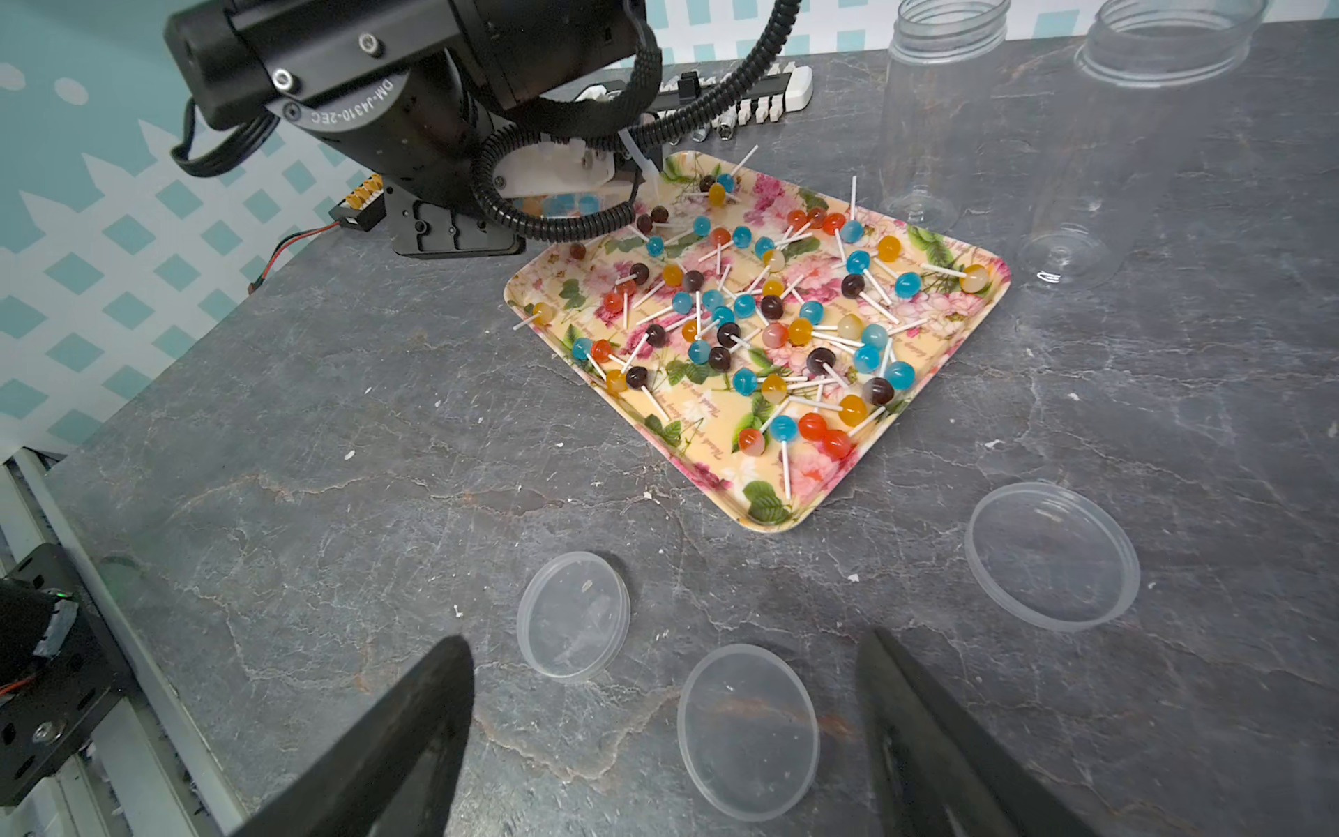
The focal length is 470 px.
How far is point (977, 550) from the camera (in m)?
0.21
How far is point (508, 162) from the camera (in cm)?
22.8
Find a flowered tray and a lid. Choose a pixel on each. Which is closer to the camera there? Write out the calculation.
Flowered tray: at (560, 280), depth ≈ 39.4 cm
Lid: at (746, 707), depth ≈ 19.7 cm
Depths: 19.7 < 39.4
Closer to the camera: lid
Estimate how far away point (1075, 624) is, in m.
0.18
